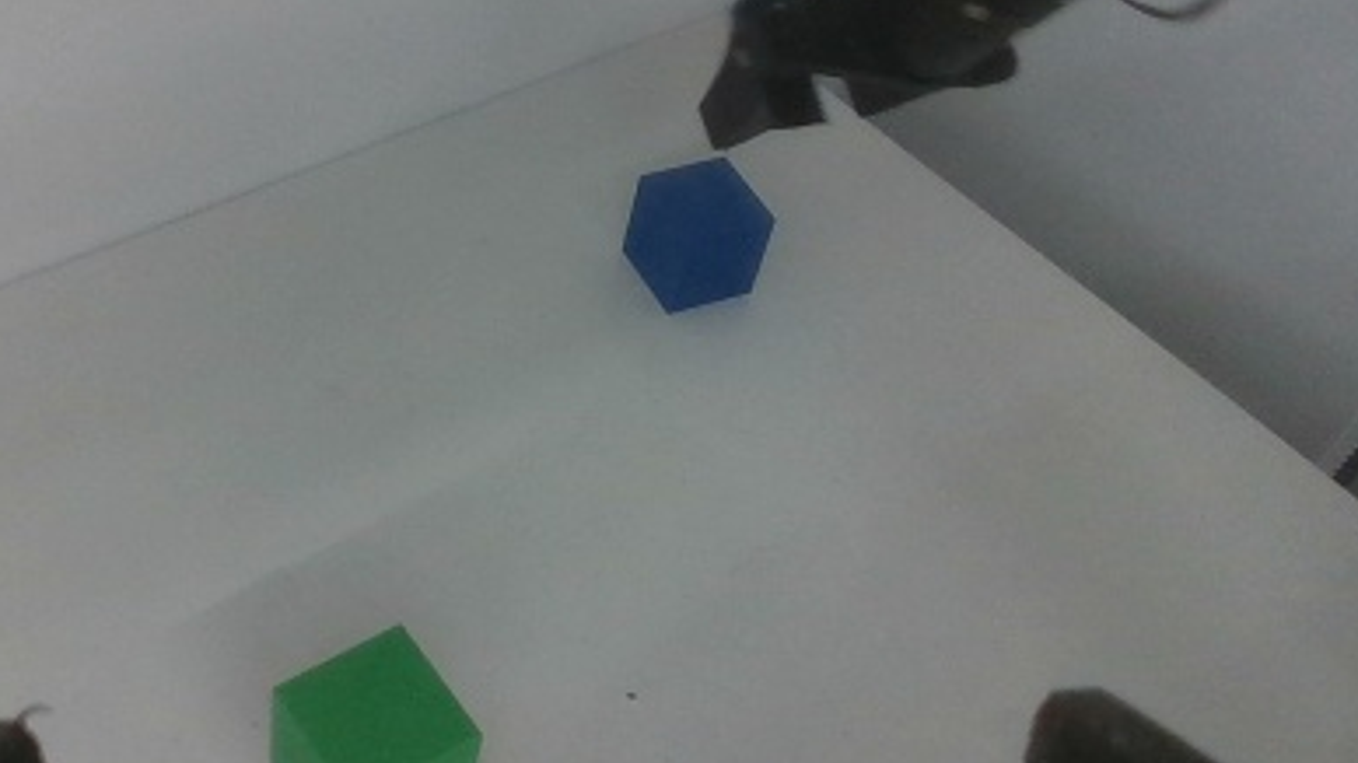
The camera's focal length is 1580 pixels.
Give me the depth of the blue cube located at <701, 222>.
75.6 centimetres.
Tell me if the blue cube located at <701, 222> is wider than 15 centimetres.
Nope.
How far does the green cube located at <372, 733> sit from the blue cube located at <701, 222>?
34.9 centimetres.
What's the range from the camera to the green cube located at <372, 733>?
50.0 centimetres.
